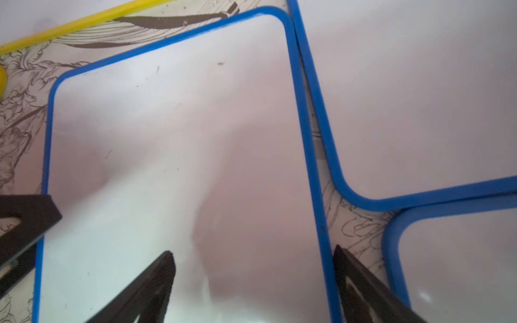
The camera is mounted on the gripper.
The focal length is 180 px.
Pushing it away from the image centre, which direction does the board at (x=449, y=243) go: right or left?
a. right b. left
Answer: a
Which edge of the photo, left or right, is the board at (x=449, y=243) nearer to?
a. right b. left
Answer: a
